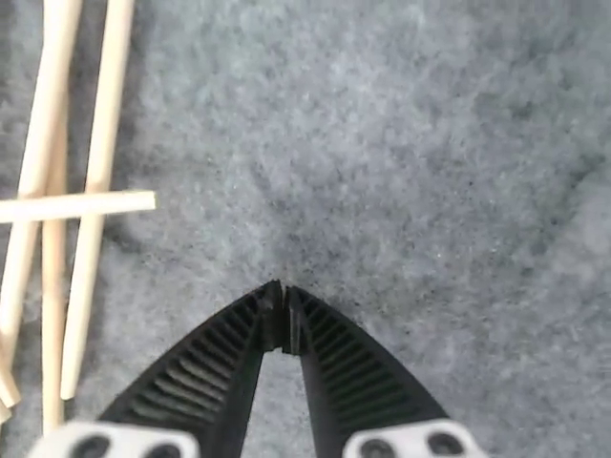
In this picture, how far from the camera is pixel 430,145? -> Close to 11.5 centimeters.
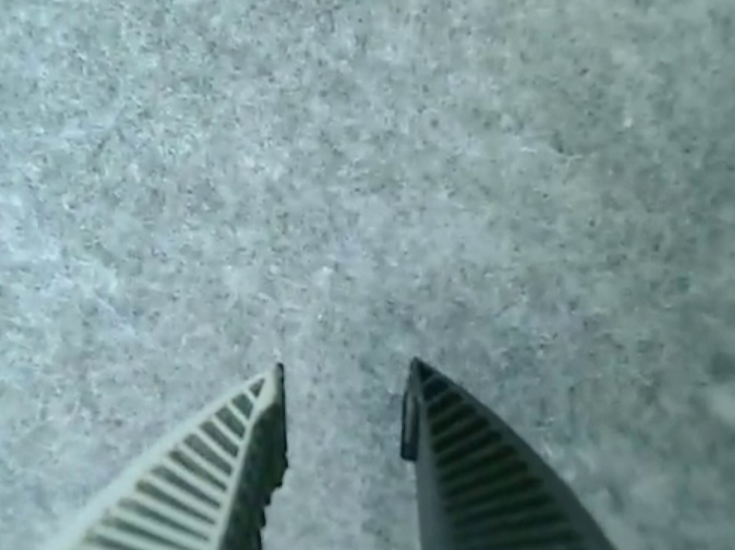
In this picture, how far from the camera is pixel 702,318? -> Close to 15.0 centimeters.
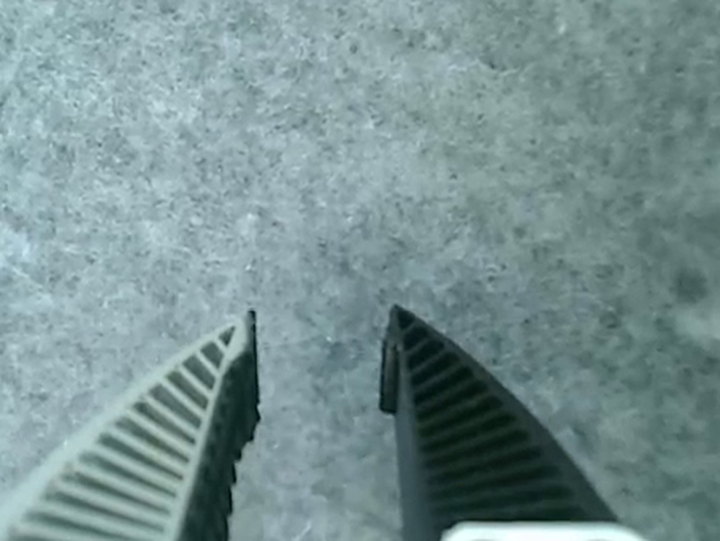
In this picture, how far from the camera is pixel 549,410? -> Close to 14.9 centimeters.
